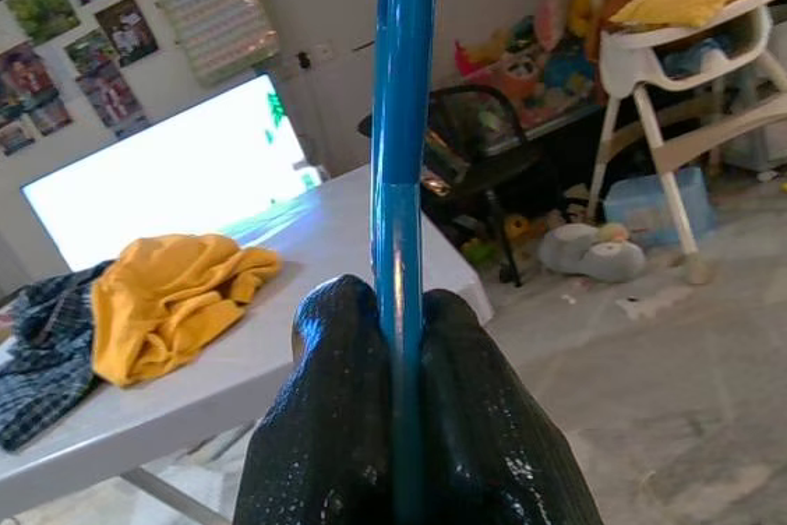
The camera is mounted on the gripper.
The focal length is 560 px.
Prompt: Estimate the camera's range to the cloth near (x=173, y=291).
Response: 62.5 cm.

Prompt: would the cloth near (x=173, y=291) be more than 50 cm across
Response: Nope.

